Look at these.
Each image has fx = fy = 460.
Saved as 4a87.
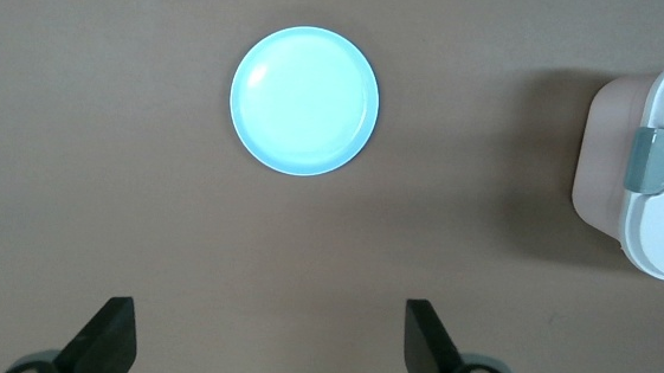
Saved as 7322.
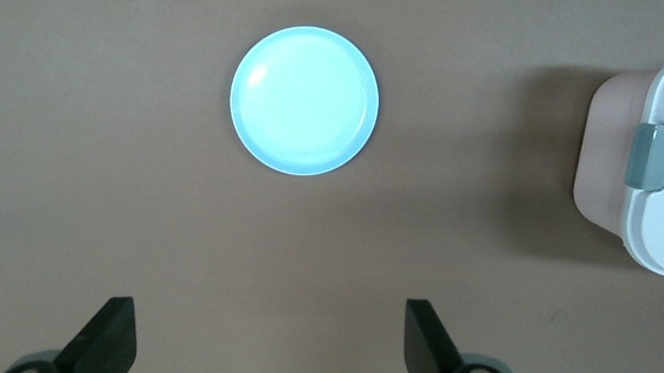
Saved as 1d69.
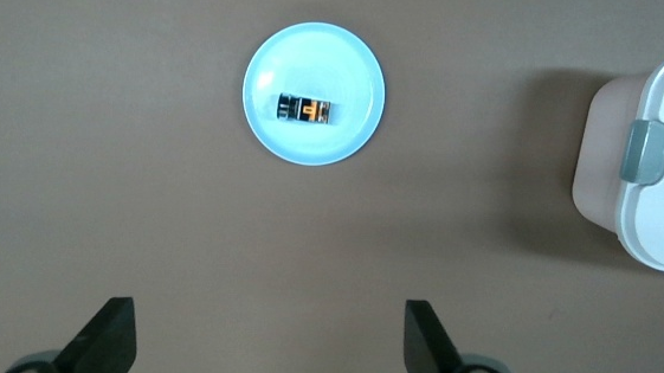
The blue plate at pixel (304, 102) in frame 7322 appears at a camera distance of 58.9 cm.
